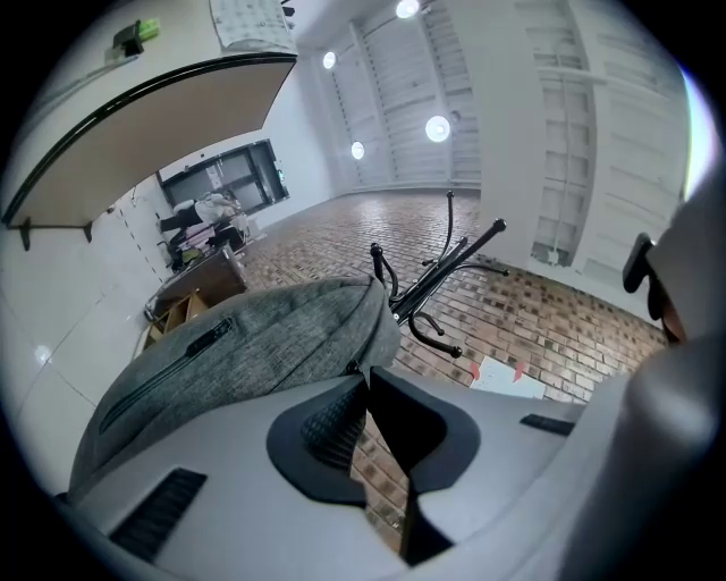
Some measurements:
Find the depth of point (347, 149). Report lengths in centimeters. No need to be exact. 406
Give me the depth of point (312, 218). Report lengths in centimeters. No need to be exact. 325
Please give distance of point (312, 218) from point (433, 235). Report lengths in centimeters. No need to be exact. 260
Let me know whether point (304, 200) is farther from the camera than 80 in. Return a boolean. true
